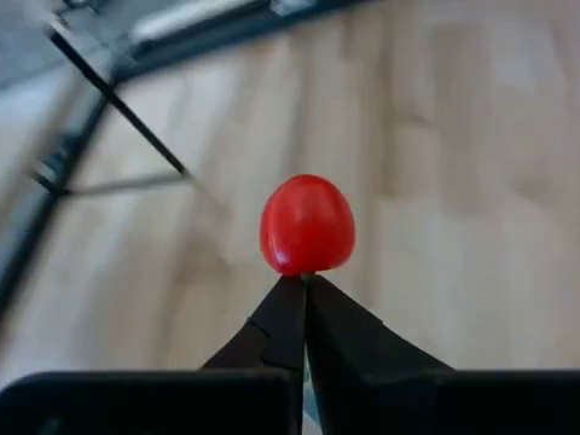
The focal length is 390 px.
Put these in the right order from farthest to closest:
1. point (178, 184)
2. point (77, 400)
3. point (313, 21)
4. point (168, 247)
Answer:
point (313, 21), point (178, 184), point (168, 247), point (77, 400)

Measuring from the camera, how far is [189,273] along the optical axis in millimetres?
336

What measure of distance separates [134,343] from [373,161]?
0.249 m

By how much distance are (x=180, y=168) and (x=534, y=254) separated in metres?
0.318

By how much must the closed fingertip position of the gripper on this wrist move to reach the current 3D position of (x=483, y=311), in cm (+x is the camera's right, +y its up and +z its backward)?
(10.9, -3.4, -12.3)

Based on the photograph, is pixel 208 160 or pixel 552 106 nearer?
pixel 552 106

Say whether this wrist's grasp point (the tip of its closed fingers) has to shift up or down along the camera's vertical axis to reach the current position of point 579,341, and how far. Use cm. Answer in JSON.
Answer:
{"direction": "down", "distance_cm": 4.4}

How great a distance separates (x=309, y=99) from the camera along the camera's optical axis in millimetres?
401

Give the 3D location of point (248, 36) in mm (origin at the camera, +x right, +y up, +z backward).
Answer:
(-56, 240, -518)

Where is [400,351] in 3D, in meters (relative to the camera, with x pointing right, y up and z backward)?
(0.018, -0.022, -0.065)

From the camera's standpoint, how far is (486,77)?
0.327 metres

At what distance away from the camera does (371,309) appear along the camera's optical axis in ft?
0.848

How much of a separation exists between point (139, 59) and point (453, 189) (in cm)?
51.8

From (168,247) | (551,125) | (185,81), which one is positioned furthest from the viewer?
(185,81)

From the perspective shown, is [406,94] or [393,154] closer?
[393,154]

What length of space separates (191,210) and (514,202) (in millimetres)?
269

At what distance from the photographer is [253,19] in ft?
1.692

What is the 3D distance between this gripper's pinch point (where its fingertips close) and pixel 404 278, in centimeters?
16.9

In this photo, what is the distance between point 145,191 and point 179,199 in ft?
0.187

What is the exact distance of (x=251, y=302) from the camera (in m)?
0.296

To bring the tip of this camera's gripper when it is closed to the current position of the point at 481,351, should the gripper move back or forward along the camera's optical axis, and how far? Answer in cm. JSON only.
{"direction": "forward", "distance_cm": 11.2}

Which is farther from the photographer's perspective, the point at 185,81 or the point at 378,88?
the point at 185,81

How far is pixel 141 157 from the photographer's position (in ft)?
1.531

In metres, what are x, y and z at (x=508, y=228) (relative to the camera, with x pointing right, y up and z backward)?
(0.137, -0.007, -0.254)

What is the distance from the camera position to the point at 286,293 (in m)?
0.092

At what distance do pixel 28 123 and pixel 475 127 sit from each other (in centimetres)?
34.2

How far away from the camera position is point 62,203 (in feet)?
1.580
